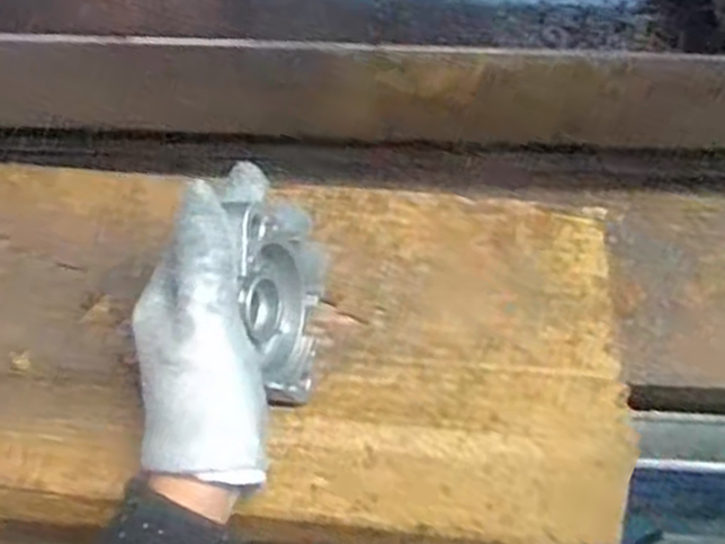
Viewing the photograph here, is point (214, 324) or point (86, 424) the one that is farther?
point (86, 424)

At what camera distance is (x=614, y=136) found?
479mm

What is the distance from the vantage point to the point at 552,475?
40.3cm

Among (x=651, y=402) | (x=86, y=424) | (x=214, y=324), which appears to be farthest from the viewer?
(x=651, y=402)

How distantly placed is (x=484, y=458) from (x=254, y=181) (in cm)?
16.3

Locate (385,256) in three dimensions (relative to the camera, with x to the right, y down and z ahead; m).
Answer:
(0.011, -0.008, 0.445)

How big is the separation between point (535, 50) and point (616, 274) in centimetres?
12.3

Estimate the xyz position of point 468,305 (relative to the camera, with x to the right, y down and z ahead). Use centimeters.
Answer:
(5.1, 1.7, 43.7)

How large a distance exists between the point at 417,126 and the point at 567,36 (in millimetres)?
88

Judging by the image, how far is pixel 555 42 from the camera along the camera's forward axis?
414 millimetres

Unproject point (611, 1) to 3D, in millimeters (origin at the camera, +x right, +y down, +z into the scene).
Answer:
(116, -129, 425)

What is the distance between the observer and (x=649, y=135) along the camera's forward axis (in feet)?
1.575

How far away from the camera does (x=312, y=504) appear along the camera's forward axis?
0.397 m

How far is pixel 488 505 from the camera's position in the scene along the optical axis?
1.317ft

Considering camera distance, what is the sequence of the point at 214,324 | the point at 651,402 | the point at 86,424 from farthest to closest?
1. the point at 651,402
2. the point at 86,424
3. the point at 214,324

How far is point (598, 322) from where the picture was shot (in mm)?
441

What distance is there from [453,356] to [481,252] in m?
0.059

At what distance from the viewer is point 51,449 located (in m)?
0.387

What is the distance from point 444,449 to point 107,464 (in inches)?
6.17

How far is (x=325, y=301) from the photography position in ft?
1.413

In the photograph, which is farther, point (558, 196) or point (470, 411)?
point (558, 196)

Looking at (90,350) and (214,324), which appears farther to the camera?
(90,350)

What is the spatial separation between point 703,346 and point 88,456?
0.304 metres
